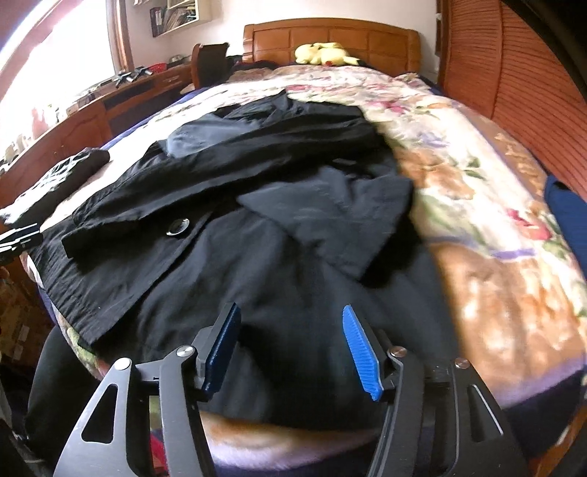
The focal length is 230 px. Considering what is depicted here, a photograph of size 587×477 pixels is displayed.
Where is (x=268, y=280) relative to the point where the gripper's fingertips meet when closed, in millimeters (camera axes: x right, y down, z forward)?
(-16, -18, 1)

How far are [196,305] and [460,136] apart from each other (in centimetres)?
58.3

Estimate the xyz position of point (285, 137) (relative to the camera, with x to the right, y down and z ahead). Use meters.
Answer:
(-0.009, -0.122, 0.230)

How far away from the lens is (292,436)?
0.09 m

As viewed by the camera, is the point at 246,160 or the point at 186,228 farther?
the point at 246,160

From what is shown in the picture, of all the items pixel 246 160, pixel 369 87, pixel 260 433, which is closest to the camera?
pixel 260 433

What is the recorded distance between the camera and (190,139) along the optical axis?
0.995 feet

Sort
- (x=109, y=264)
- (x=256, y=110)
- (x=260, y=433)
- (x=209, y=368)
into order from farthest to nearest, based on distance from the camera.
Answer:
(x=256, y=110) > (x=109, y=264) > (x=260, y=433) > (x=209, y=368)

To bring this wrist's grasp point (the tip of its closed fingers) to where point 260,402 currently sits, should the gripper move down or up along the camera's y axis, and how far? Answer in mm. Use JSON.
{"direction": "down", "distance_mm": 36}

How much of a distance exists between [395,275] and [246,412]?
117 mm

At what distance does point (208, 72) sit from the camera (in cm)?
101.0

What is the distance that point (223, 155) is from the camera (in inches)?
8.06

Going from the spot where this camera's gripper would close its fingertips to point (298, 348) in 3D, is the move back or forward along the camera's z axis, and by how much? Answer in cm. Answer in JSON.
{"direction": "back", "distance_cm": 2.3}

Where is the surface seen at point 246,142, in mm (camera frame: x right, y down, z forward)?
(-51, -115, 223)

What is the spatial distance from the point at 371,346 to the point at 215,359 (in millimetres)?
58

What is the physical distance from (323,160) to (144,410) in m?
0.25

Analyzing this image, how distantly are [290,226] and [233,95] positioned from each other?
2.607 feet

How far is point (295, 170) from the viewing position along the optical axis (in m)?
0.22

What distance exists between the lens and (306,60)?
3.641 feet

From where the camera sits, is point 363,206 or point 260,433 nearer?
point 260,433

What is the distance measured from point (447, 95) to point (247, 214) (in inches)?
56.67

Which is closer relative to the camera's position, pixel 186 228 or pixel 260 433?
pixel 260 433

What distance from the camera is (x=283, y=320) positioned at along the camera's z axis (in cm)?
11.6

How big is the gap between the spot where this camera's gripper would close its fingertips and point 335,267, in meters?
0.04

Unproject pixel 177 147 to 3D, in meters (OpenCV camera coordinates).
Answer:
(-0.173, -0.151, 0.284)

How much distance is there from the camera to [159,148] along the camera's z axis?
0.30 metres

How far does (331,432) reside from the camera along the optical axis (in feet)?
0.28
